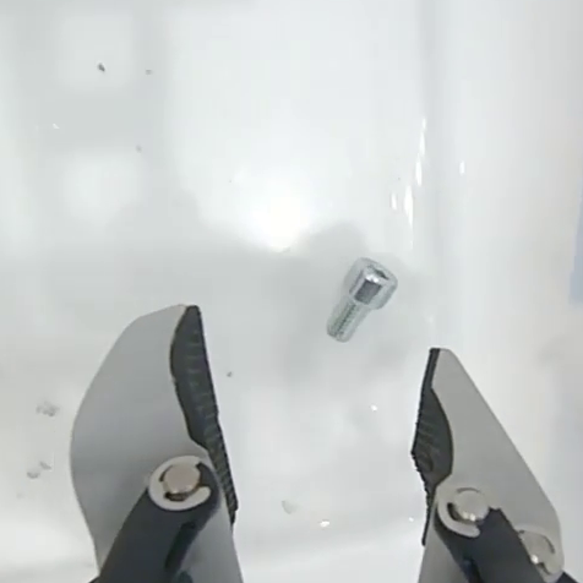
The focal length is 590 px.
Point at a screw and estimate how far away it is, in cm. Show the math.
Position in the image: (368, 288)
Endpoints: (337, 339), (380, 265)
Apparent span = √((380 - 337)² + (339 - 265)²) = 86 px
Physical span ≈ 2.3 cm
Depth = focal length · physical span / apparent span = 590 · 2.3 / 86 = 15.8 cm
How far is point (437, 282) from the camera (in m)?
0.158
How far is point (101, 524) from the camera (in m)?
0.098
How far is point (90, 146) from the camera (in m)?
0.133
